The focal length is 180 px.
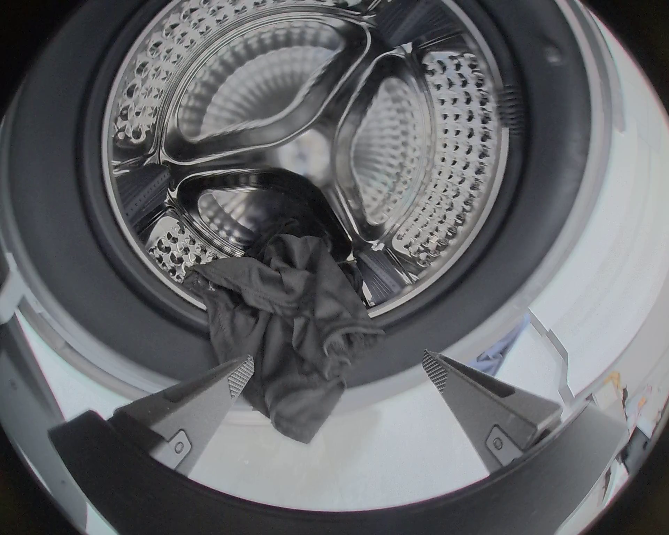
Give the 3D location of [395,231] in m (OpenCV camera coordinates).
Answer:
(0.141, -0.081, 0.395)

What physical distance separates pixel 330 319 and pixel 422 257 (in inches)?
10.05

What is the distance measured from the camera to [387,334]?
18.2 centimetres

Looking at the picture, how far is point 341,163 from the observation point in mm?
271

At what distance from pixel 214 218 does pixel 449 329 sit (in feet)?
1.33

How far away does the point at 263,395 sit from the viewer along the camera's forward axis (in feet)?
0.36

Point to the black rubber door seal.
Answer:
(62, 230)

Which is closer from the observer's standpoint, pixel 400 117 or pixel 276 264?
pixel 276 264

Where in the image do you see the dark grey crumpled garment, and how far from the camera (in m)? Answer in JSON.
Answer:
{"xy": [292, 328], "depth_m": 0.159}

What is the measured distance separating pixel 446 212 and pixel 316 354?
1.047 feet

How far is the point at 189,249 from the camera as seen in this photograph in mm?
262

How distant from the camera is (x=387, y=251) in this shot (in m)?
0.40

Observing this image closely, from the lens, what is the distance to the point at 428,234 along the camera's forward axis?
12.78 inches

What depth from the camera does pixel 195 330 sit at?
119 millimetres

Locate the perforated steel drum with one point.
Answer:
(431, 174)

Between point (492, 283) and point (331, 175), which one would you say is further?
point (331, 175)

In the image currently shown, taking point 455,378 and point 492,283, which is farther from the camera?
point 492,283

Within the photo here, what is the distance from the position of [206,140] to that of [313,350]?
334mm

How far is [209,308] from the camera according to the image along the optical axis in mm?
137

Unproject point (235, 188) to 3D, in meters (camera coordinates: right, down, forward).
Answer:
(-0.170, -0.137, 0.275)
